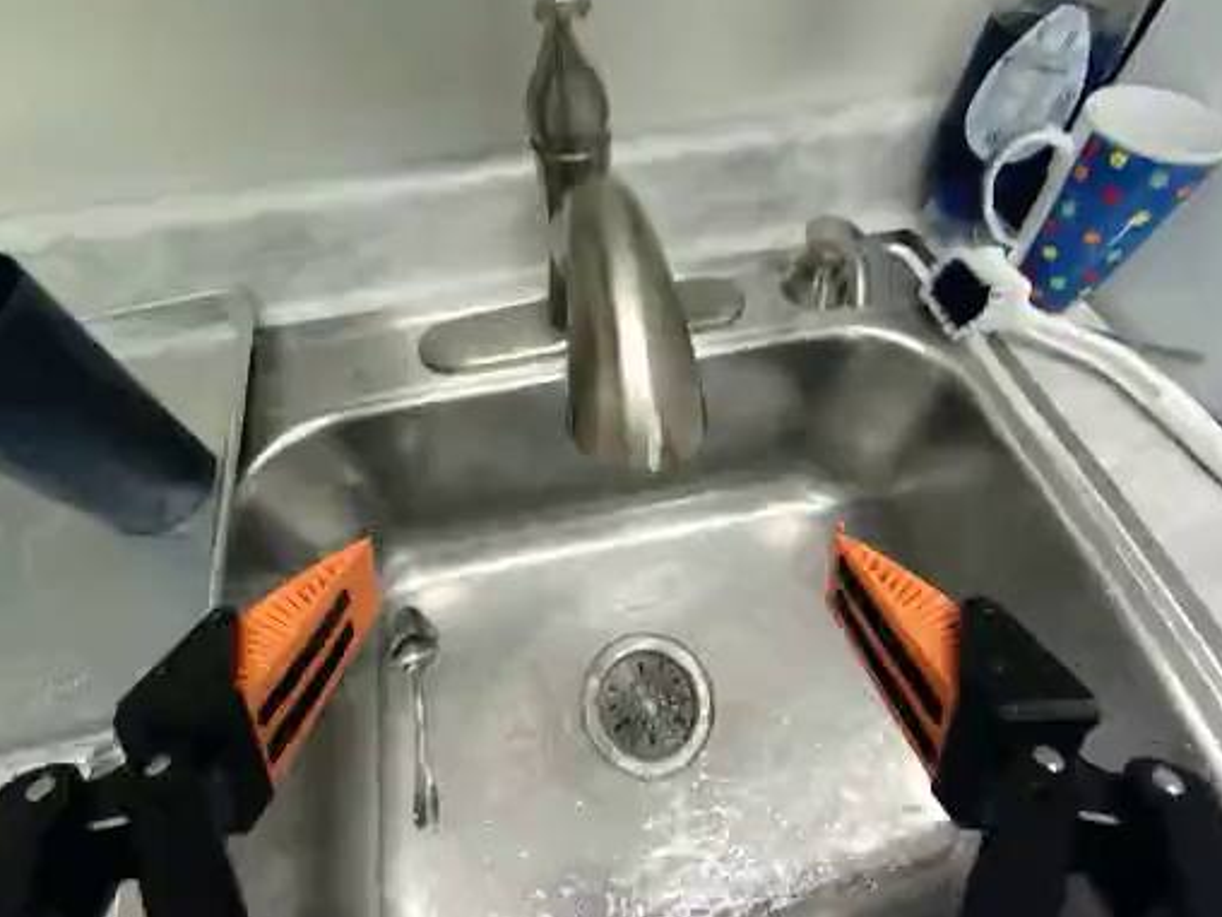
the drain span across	4.1 inches.
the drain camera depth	18.8 inches.
